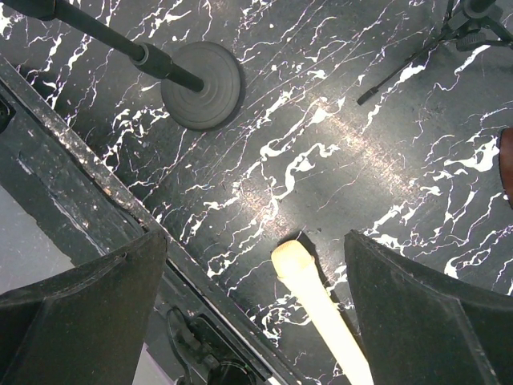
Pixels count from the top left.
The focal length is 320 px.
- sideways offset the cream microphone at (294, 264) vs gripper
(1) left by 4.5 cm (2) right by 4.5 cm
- (2)
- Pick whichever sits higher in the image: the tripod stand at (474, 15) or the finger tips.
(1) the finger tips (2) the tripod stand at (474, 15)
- (2)
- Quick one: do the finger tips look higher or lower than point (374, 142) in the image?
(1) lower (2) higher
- (1)
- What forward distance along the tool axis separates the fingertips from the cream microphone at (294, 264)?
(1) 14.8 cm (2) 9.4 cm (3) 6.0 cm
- (2)
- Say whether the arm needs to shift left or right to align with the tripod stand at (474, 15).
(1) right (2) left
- (1)
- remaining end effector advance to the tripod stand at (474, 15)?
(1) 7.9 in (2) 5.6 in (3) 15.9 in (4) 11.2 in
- (1)
